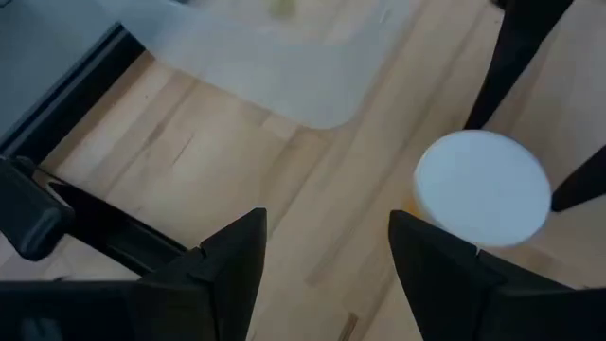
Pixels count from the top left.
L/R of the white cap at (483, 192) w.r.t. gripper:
Right.
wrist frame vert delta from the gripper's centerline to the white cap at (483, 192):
1cm up.
